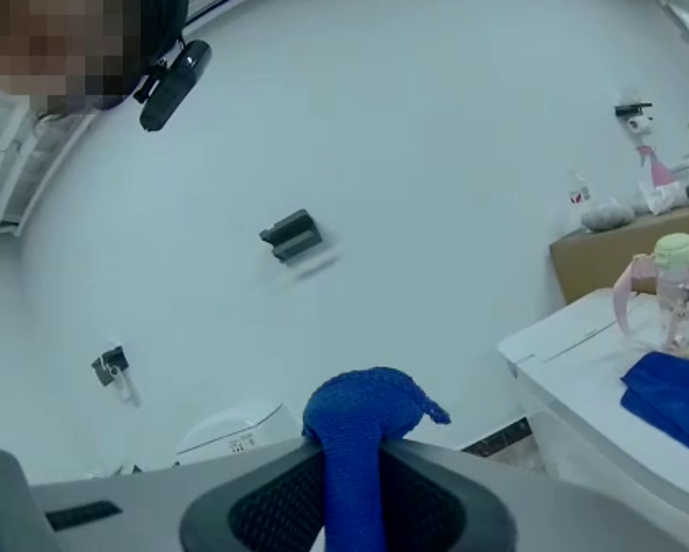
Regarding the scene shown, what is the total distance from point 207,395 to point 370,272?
33.13 inches

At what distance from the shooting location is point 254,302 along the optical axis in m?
0.883

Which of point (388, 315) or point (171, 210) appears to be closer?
point (388, 315)

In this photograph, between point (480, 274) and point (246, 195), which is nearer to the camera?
point (480, 274)

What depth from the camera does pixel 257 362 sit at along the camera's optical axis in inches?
34.17

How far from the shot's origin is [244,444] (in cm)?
53.3

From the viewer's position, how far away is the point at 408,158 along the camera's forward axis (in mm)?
840

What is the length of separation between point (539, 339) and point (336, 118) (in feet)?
3.227

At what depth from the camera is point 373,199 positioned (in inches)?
33.30

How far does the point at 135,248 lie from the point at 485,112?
1.604 meters

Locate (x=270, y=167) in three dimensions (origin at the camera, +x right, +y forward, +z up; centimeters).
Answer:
(-27.7, 90.6, 41.2)

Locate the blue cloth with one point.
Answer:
(365,413)

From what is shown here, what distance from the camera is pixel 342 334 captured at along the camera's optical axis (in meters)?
0.832

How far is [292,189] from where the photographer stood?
88.8 centimetres

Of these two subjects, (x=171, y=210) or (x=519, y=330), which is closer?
(x=519, y=330)

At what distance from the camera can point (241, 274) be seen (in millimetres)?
896

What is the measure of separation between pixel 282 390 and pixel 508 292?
90.0 centimetres

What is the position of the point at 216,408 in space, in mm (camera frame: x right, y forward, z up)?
(-548, 883, -540)
